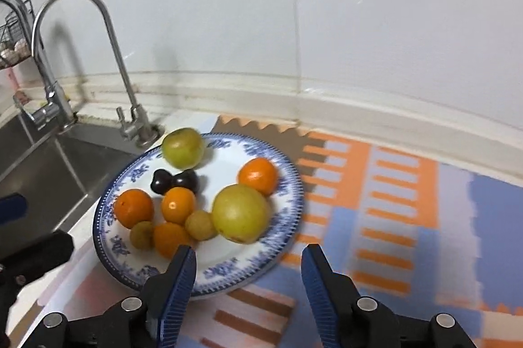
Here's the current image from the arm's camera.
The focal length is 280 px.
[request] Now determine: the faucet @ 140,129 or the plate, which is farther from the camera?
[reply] The faucet is the farther one.
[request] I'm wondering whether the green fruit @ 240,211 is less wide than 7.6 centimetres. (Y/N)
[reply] Y
